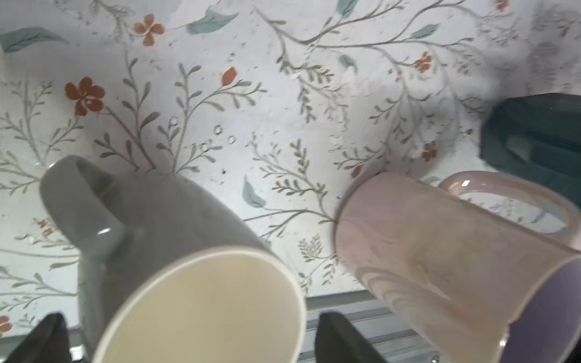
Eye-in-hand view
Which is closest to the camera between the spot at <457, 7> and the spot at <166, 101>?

The spot at <166, 101>, by the look of it.

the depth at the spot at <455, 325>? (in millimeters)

Somewhere near 239 mm.

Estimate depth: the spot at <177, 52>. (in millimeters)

184 mm from the camera.

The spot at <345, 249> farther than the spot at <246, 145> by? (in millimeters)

Looks like 66 mm.

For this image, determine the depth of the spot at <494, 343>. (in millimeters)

I'd estimate 223 mm.

